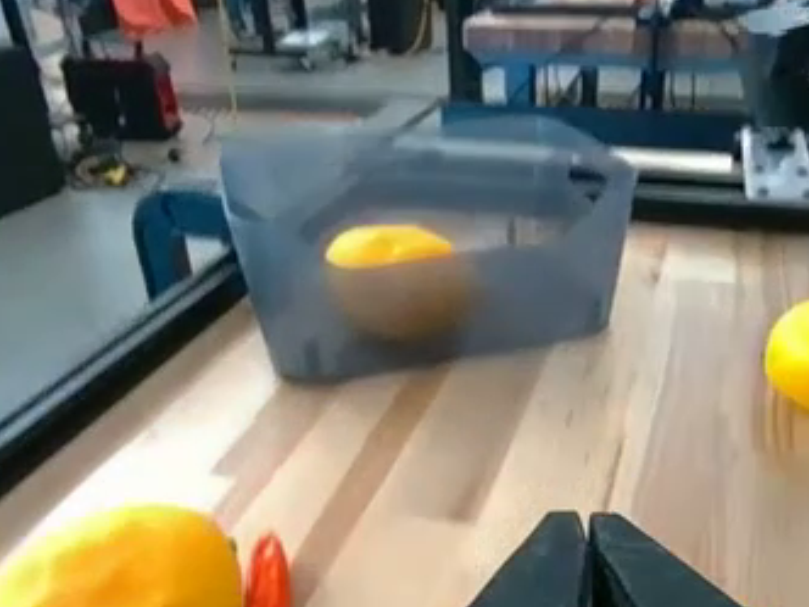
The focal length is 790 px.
- Which side of the yellow lemon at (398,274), left or right from the camera's view, can a gripper come in from sideways with no risk of bumping the red pepper at (266,596)?
- right
- Were the photo printed and hung upside down on a wall, which of the red pepper at (266,596) or the yellow lemon would be seen nearer the ceiling?
- the red pepper
- If the yellow lemon is pushed straight away from the red pepper at (266,596), which way does the yellow lemon slide in the image, left or right?
- right
- At a constant speed, which of the red pepper at (266,596) or the yellow lemon would the camera reach sooner if heading straight for it?
- the red pepper
- Turn the image upside down: which of the yellow lemon or the red pepper at (266,596) would now appear higher?
- the red pepper
